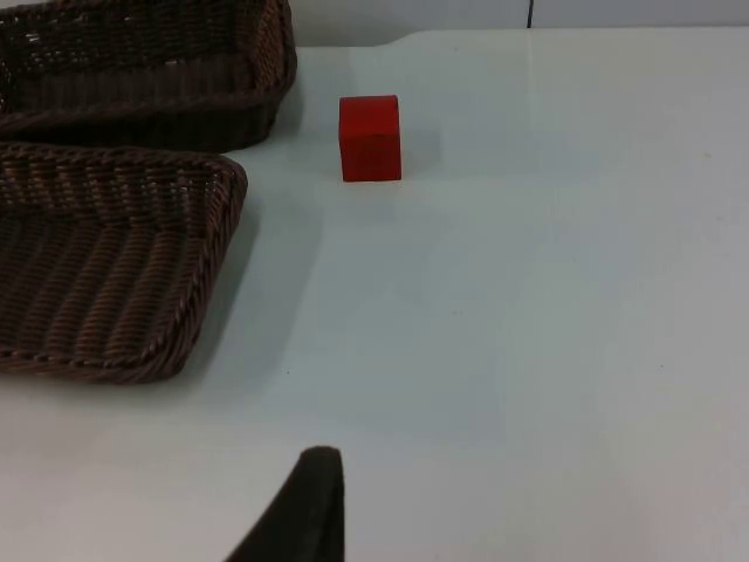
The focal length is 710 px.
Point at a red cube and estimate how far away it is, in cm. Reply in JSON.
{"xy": [370, 138], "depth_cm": 55.7}
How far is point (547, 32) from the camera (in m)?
0.721
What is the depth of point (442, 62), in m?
0.698
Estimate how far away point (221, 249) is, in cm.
47.3
